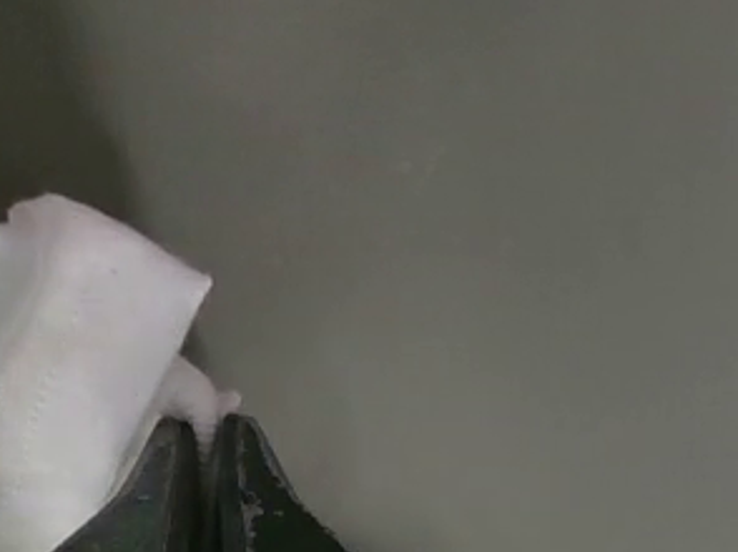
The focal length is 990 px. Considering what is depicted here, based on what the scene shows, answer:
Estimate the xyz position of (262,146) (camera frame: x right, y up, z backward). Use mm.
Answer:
(-16, 19, -148)

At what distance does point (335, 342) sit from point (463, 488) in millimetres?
41

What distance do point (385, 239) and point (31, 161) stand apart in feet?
0.186

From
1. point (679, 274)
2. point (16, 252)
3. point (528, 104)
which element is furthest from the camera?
point (679, 274)

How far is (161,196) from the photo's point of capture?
14.7cm

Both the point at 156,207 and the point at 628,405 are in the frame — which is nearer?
the point at 156,207

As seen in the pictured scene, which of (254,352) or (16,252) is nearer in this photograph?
(16,252)

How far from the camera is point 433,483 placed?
0.599 feet

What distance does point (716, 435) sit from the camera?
0.638 ft

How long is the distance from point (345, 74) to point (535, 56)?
3.0cm

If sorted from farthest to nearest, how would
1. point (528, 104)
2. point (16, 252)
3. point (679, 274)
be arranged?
point (679, 274) → point (528, 104) → point (16, 252)

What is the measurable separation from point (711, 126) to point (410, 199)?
50 millimetres

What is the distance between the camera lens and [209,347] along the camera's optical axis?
16.0 cm

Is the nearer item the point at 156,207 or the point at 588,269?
the point at 156,207

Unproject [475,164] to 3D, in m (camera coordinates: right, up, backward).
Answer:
(0.016, 0.017, -0.159)

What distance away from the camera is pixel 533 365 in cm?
17.7

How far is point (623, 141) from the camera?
16.4 cm

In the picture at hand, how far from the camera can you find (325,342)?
0.542ft

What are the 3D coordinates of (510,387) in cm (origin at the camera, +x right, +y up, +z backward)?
(2.5, -2.0, -17.8)

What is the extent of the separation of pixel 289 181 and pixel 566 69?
0.046 meters

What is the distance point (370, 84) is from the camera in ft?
0.488

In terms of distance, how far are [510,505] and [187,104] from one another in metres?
0.099

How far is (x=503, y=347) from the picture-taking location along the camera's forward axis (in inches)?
6.86
